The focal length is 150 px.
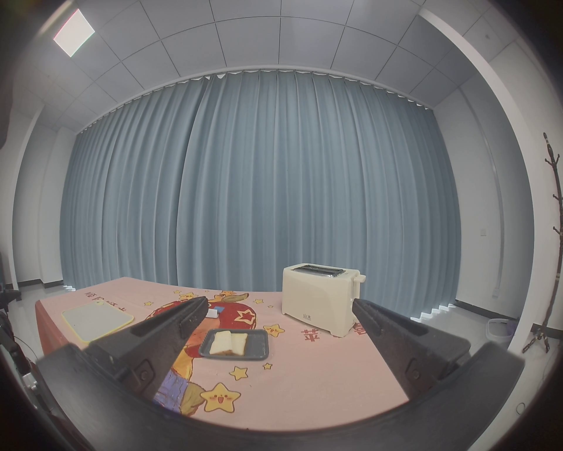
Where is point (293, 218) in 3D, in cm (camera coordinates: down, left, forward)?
(-5.7, -10.0, 120.5)

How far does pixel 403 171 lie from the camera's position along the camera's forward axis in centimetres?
127.8

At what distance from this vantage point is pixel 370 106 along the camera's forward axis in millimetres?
1318

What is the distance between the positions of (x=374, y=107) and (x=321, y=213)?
1.50 m

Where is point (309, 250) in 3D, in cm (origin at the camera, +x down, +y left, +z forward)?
(19.9, -22.9, 120.6)

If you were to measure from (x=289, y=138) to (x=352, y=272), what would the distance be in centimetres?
124.1

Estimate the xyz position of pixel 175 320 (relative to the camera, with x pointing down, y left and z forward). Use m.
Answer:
(0.046, 0.052, 0.058)

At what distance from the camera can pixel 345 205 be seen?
1.23m

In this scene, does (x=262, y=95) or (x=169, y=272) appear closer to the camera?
(x=169, y=272)

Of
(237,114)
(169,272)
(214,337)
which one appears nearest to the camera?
(214,337)

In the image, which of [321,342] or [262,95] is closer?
[321,342]

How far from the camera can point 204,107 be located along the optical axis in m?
1.20

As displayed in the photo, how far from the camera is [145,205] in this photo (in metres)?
1.15

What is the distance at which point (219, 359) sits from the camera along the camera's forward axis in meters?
0.25

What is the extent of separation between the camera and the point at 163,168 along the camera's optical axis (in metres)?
1.17

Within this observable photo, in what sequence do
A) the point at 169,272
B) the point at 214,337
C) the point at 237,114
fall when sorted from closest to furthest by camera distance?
the point at 214,337 → the point at 169,272 → the point at 237,114

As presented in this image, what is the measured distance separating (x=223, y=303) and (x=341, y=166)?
4.348 feet

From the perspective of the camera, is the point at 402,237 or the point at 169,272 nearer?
the point at 169,272

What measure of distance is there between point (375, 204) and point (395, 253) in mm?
516

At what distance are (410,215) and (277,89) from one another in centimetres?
189.4

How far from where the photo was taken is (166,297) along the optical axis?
19.93 inches

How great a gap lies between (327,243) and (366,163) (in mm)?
832

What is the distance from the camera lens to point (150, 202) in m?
1.16
